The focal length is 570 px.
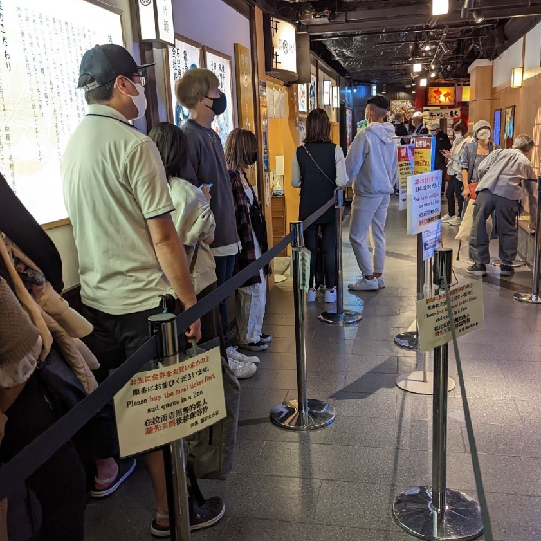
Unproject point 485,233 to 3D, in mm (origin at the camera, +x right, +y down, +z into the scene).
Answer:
(2235, -379, 6024)

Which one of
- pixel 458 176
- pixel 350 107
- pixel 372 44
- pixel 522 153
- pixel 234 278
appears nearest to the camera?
pixel 234 278

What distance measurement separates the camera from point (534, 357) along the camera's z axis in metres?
3.82

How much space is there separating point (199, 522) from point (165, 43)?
256 cm

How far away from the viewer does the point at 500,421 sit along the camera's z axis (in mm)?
2939

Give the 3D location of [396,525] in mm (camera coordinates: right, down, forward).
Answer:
(481, 972, 2177)

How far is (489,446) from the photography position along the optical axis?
8.86 ft

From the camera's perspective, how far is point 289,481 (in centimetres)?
249

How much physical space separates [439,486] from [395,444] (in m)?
0.60

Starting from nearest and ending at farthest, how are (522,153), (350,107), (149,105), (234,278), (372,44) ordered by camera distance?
(234,278) < (149,105) < (522,153) < (372,44) < (350,107)

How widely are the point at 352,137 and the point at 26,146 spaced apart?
1621cm

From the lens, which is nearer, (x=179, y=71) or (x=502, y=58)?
(x=179, y=71)

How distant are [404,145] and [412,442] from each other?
342cm

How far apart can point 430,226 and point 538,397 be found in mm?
1261

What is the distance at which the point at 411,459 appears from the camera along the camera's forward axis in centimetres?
262

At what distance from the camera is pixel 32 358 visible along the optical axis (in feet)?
4.44

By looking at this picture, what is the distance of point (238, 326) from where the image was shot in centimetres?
408

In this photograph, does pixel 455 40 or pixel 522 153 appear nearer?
pixel 522 153

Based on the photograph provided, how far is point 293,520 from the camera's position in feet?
7.30

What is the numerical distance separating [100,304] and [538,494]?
6.24 feet

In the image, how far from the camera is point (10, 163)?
219 centimetres

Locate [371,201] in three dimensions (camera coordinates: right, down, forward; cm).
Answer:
(95, -65, 543)

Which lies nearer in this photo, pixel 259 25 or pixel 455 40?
pixel 259 25
